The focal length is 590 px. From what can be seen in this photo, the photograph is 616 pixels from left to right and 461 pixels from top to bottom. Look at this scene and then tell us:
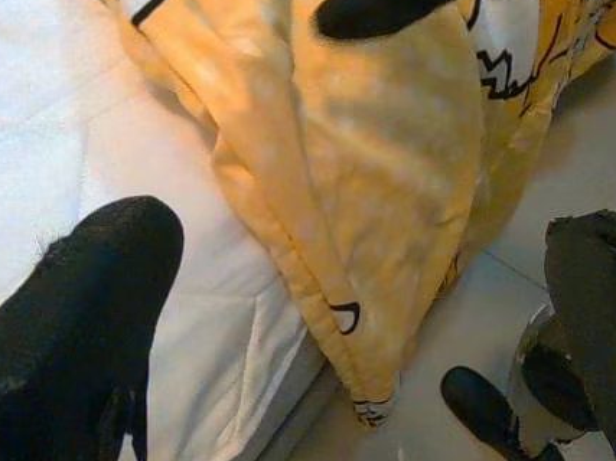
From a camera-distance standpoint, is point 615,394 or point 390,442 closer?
point 615,394

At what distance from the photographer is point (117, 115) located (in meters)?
0.294

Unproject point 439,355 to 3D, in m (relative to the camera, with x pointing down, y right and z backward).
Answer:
(0.176, 0.185, -0.834)

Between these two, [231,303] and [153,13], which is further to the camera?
[231,303]

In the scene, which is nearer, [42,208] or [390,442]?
[42,208]

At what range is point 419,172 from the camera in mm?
358

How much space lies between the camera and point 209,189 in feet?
0.971

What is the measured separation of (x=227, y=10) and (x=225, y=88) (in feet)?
0.148

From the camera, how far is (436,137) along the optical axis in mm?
363

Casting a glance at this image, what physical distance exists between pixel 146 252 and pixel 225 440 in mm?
243

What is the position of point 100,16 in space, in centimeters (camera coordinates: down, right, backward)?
(-11.9, -11.6, -31.8)

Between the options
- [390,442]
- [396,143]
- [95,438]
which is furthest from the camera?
[390,442]

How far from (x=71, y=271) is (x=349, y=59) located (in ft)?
0.837

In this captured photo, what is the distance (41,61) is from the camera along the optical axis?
11.91 inches

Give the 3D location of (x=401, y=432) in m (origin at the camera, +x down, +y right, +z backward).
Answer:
(0.269, 0.125, -0.795)

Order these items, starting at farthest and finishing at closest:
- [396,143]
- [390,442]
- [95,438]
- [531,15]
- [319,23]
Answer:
[390,442], [531,15], [396,143], [319,23], [95,438]

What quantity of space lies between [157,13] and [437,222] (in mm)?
234

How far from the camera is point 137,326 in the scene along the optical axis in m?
0.083

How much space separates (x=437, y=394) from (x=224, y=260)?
0.599 meters

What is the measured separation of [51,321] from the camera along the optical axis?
0.066 meters

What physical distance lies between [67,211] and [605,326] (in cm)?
24.6

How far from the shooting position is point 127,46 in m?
0.277

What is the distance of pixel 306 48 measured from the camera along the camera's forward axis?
298mm
